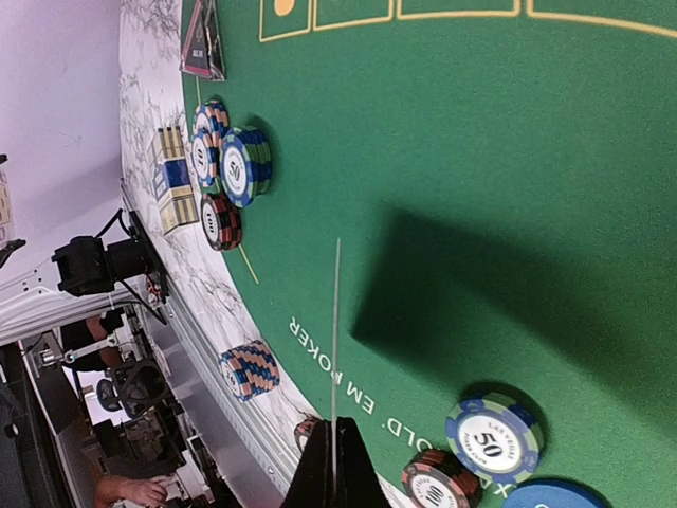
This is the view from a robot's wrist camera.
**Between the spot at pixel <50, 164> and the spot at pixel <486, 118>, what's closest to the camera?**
spot at pixel <486, 118>

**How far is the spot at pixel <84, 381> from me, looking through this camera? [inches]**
126.2

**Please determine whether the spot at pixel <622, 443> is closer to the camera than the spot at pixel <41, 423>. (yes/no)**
Yes

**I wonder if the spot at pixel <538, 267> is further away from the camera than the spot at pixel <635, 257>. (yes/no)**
Yes

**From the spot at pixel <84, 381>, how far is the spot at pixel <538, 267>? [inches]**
173.1

